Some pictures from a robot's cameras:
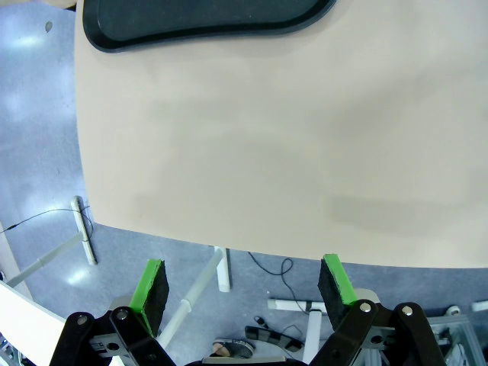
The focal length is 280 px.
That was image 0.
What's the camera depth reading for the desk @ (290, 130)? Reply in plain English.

Estimated at 23.0 centimetres.

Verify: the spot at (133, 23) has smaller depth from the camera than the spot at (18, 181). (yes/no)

yes

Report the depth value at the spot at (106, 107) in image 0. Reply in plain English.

The camera is 27.3 centimetres from the spot at (106, 107) in image 0.

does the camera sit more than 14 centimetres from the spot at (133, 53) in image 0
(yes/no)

yes

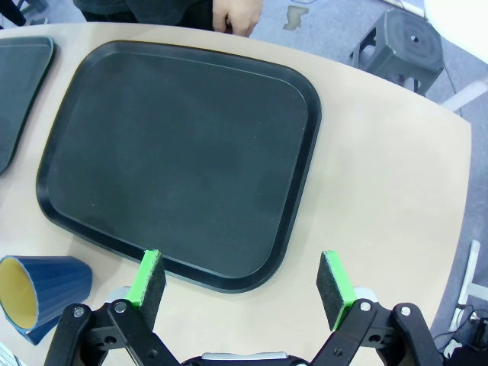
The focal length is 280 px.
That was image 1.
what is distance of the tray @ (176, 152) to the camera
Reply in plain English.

31.3 centimetres, roughly.

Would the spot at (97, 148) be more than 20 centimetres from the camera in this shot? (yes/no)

yes

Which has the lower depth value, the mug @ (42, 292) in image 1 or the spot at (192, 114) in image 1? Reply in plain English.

The mug @ (42, 292) in image 1 is closer.

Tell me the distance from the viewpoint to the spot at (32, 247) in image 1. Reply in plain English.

The camera is 31.7 centimetres from the spot at (32, 247) in image 1.

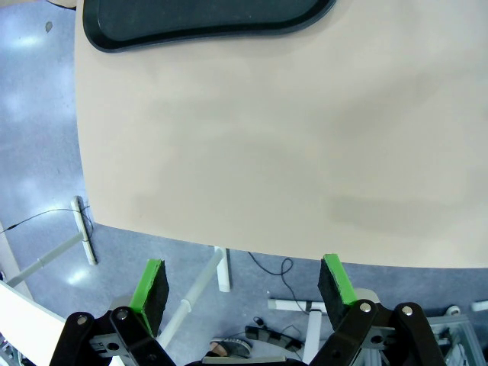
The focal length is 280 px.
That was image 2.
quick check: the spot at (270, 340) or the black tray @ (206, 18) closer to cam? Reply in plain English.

The black tray @ (206, 18) is nearer.

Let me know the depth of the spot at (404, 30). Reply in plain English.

Depth: 17.5 centimetres.

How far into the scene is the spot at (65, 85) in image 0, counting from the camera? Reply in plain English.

Looks like 129.0 centimetres.

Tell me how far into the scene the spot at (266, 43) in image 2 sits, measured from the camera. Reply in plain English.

It's about 21.1 centimetres away.

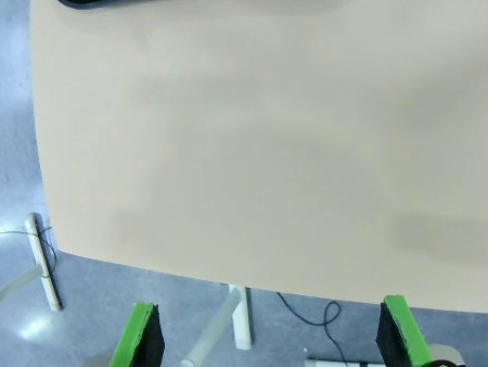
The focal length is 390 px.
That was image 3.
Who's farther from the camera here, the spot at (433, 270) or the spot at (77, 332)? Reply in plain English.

The spot at (77, 332), by depth.

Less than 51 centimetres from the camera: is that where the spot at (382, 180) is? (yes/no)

yes

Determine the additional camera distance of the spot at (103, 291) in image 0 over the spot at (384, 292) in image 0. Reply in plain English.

About 59.7 centimetres further away.

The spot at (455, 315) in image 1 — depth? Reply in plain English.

The spot at (455, 315) in image 1 sits about 104.0 centimetres away.

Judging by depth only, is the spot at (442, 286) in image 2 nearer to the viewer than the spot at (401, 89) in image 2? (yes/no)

no

